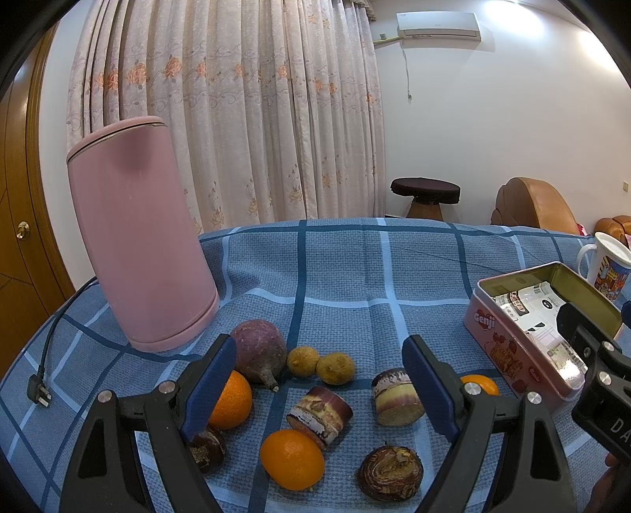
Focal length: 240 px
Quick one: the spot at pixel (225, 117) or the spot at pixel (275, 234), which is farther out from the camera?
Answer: the spot at pixel (225, 117)
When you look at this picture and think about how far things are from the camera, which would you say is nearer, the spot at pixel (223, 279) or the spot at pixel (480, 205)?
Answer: the spot at pixel (223, 279)
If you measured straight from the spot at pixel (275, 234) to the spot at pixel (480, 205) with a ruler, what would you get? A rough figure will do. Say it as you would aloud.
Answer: two hundred forty-nine centimetres
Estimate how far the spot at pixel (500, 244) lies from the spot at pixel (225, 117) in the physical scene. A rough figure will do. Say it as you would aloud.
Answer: one hundred sixteen centimetres
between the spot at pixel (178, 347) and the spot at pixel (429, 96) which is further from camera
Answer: the spot at pixel (429, 96)
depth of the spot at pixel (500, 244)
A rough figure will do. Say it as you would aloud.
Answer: twenty-seven centimetres
